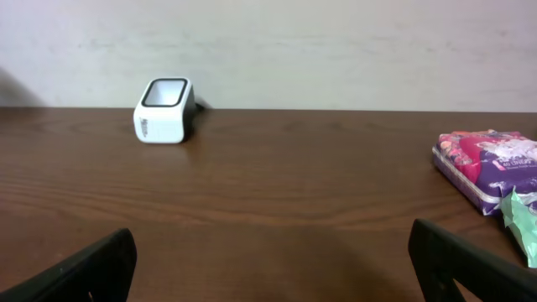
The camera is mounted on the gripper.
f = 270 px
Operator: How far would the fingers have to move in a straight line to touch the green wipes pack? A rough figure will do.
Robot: about 0.32 metres
